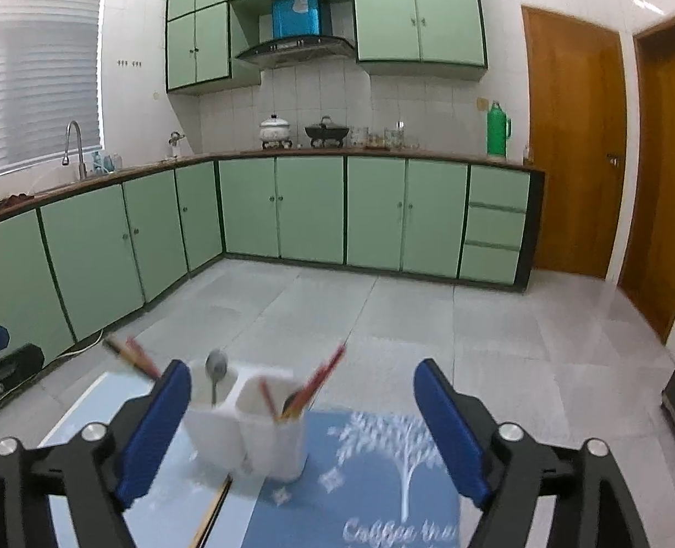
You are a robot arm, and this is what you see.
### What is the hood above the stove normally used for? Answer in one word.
Ventilation

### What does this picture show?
A kitchen with green cabinets and a tiled floor, seen past two blue-padded gripper fingers and a white utensil holder on a blue mat.

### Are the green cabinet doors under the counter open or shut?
Shut

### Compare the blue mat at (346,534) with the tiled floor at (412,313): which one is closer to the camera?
The blue mat

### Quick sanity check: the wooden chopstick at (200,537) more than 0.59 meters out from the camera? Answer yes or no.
No

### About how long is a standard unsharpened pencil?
About 19 centimetres

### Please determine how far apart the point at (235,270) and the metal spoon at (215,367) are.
1.96 meters

